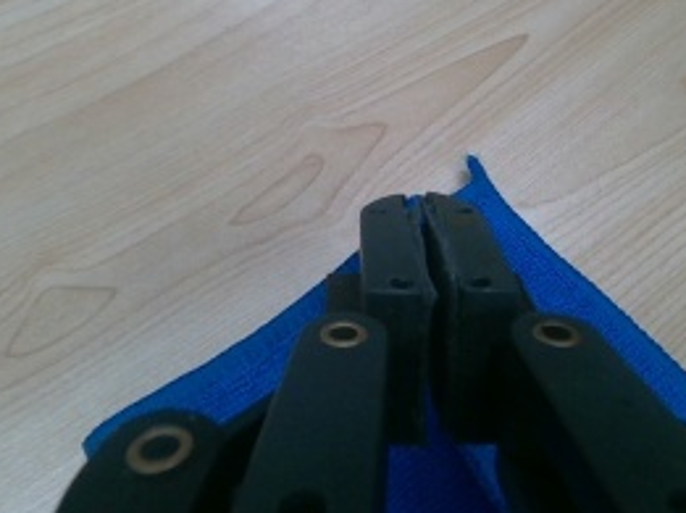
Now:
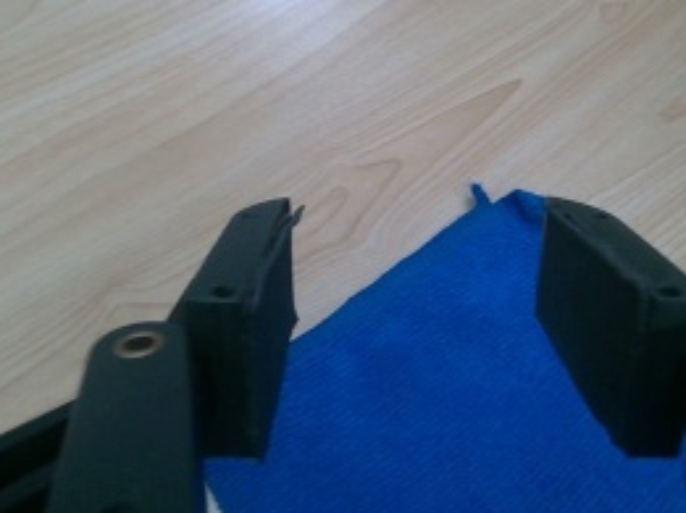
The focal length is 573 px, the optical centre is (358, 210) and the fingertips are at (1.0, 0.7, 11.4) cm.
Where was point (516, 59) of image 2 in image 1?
[523, 10]
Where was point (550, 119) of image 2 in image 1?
[559, 82]
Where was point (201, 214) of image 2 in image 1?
[150, 181]
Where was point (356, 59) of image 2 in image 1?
[339, 2]
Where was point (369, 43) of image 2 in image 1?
out of view
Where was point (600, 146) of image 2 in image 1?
[615, 115]
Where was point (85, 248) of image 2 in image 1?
[10, 218]
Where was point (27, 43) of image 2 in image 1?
out of view
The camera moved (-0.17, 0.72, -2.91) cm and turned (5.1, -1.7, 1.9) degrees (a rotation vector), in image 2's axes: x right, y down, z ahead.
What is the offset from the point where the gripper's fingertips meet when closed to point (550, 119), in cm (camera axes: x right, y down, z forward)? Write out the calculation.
Match in image 1: (559, 82)
Lens distortion: small
Without the rotation = (559, 82) rotated by (-5.1, 1.7, -1.9) degrees = (571, 127)
Disparity in x = 571 - 550 = 21 px
Pixels from centre = 571 - 358 = 213 px
Depth = (focal length * move right - pixels from centre * move ahead) / disparity = (573 * (-0.17) - 213 * (-2.91)) / 21 = (-97.41 - (-619.83)) / 21 = 522.42 / 21 = 24.9 cm
Right of the camera = (x - centre x) * depth / focal length = (550 - 358) * 24.9 / 573 = 8.3 cm
Down from the camera = (y - centre y) * depth / focal length = (119 - 210) * 24.9 / 573 = -4.0 cm
From the fingertips = (right, down, depth) - fingertips = (8.3, -4.0, 24.9) - (1.0, 0.7, 11.4) = (7.3, -4.7, 13.5) cm
Would the fingertips close on that exact spot? no
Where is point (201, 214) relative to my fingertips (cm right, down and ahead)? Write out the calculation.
Match in image 1: (150, 181)
Lens distortion: small
Without the rotation = (150, 181) rotated by (-5.1, 1.7, -1.9) degrees = (169, 239)
Disparity in x = 169 - 201 = -32 px
Pixels from centre = 169 - 358 = -189 px
Depth = (focal length * move right - pixels from centre * move ahead) / disparity = (573 * (-0.17) - (-189) * (-2.91)) / (-32) = (-97.41 - 549.99) / (-32) = -647.4 / (-32) = 20.2 cm
Right of the camera = (x - centre x) * depth / focal length = (201 - 358) * 20.2 / 573 = -5.5 cm
Down from the camera = (y - centre y) * depth / focal length = (214 - 210) * 20.2 / 573 = 0.1 cm
From the fingertips = (right, down, depth) - fingertips = (-5.5, 0.1, 20.2) - (1.0, 0.7, 11.4) = (-6.5, -0.6, 8.8) cm
Would the fingertips close on that exact spot? no
